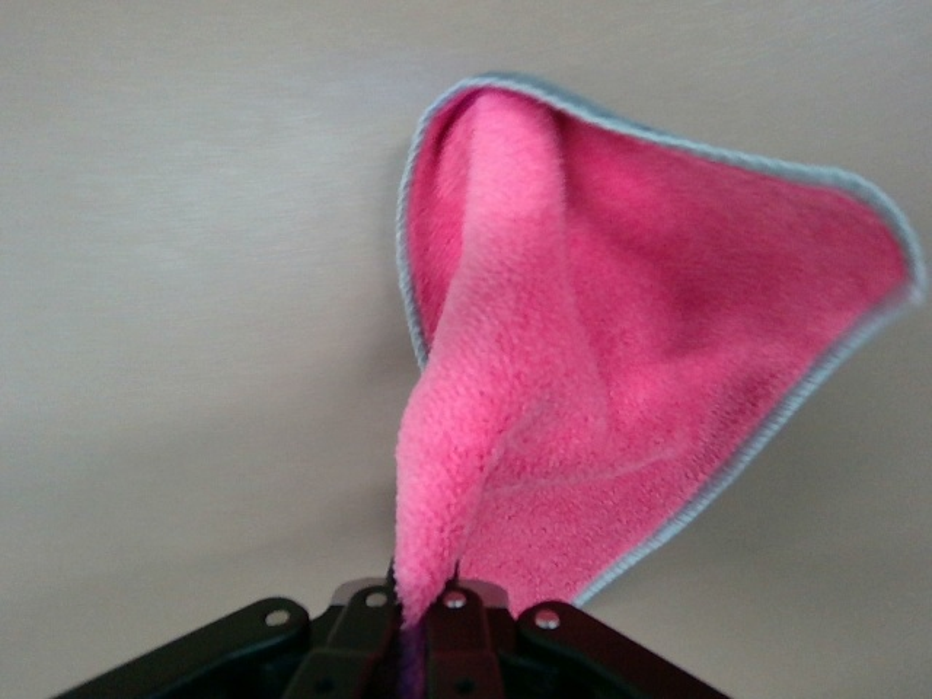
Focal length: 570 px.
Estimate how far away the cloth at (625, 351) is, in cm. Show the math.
Real size ≈ 14.7 cm
Edges: (416, 350), (850, 354)
Size in the image = √((850 - 416)² + (354 - 350)²) = 434 px
Depth = focal length × real size / size in the image = 570 × 14.7 / 434 = 19.3 cm
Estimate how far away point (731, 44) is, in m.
0.173
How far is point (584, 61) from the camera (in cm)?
17.5
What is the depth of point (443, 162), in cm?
17.7
